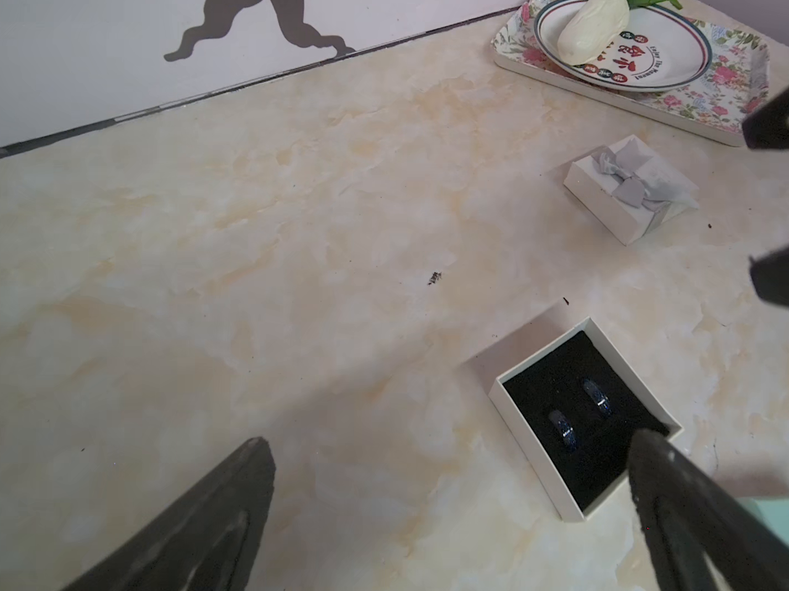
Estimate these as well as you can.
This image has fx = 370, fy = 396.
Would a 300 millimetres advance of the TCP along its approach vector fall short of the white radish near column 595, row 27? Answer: Yes.
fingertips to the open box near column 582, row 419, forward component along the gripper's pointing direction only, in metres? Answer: Approximately 0.080 metres.
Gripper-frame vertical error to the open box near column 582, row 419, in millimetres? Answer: 82 millimetres down.
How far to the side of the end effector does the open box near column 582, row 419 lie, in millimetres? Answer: 74 millimetres to the right.
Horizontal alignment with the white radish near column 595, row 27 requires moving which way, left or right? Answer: Right.
